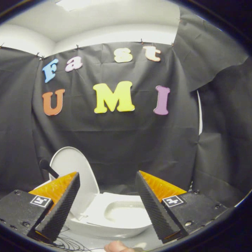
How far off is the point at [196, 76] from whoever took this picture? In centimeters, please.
Approx. 68.3 cm.
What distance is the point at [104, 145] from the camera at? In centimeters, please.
Approx. 114.8 cm.
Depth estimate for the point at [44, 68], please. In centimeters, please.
Approx. 108.9 cm.
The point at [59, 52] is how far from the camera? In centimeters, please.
Approx. 105.7 cm.
